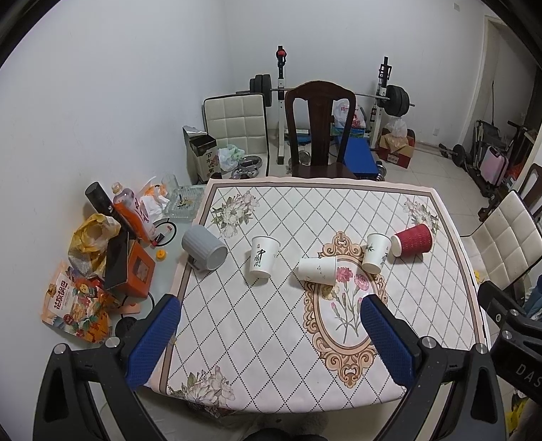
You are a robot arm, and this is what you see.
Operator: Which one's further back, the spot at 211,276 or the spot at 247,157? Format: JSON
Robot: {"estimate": "spot at 247,157"}
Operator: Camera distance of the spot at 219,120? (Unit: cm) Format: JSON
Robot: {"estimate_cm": 132.1}
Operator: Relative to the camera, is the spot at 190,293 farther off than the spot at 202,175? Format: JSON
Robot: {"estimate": false}
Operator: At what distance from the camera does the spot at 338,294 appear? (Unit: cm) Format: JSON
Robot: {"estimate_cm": 49.1}
